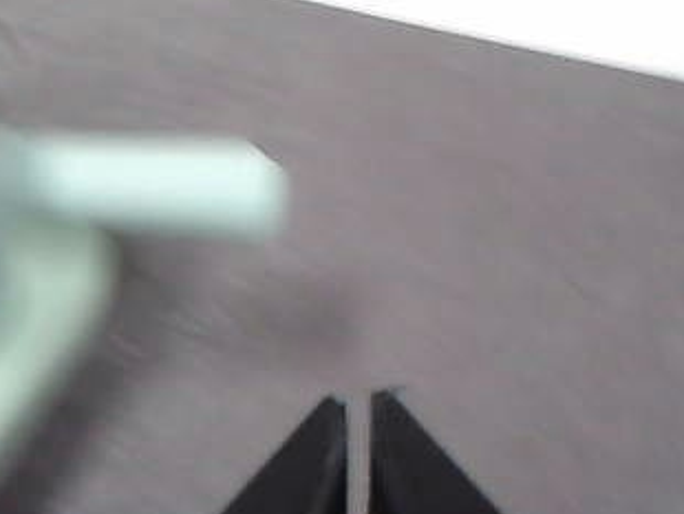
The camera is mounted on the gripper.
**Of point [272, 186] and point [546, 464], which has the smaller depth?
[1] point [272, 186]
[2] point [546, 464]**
1

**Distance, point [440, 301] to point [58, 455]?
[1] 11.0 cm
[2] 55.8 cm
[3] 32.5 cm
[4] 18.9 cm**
4

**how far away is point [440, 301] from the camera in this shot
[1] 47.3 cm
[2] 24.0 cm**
1

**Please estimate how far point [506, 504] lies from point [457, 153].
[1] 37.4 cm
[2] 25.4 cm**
2

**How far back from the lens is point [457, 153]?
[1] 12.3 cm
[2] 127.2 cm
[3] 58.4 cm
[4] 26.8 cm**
3

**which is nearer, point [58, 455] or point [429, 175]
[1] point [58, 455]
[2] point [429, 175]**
1

